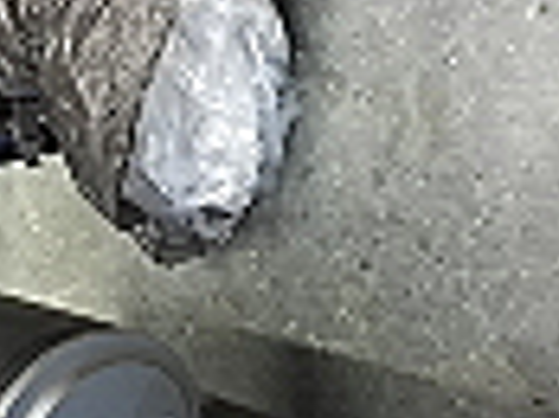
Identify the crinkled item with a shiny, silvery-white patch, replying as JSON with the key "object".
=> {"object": "a crinkled dark item, possibly a plastic bag or wrapper"}
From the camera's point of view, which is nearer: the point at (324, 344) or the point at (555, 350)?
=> The point at (555, 350)
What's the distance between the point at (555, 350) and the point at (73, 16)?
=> About 41.2 centimetres
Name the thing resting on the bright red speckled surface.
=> The speckled surface is grey, not red.
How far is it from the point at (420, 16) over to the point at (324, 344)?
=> About 29.6 centimetres
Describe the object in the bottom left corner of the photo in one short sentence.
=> It is a rounded grey part with a raised rim, partly cut off by the photo's edge.
